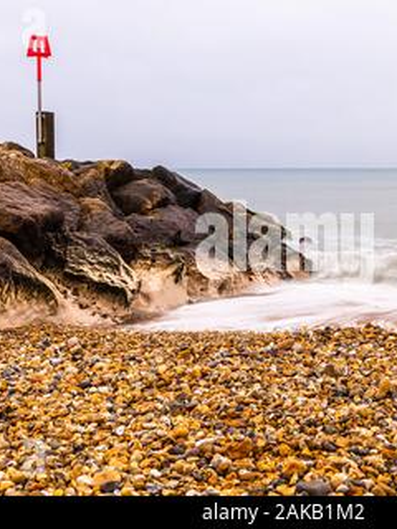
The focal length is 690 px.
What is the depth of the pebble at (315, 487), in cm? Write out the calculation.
Opposite edges: (296, 487), (330, 487)
Real span ≈ 20.9 cm
Span in the image = 330 - 296 = 34 px
Depth = focal length · real span / span in the image = 690 · 20.9 / 34 = 424.1 cm
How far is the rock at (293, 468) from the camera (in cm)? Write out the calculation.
Opposite edges: (282, 467), (307, 467)
Real span ≈ 16.2 cm
Span in the image = 307 - 282 = 25 px
Depth = focal length · real span / span in the image = 690 · 16.2 / 25 = 447.1 cm
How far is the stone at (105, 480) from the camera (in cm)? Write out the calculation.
Opposite edges: (93, 478), (121, 478)
Real span ≈ 17.2 cm
Span in the image = 121 - 93 = 28 px
Depth = focal length · real span / span in the image = 690 · 17.2 / 28 = 423.9 cm
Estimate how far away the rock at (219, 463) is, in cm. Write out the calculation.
Opposite edges: (210, 460), (231, 469)
Real span ≈ 14.7 cm
Span in the image = √((231 - 210)² + (469 - 460)²) = 23 px
Depth = focal length · real span / span in the image = 690 · 14.7 / 23 = 441.0 cm
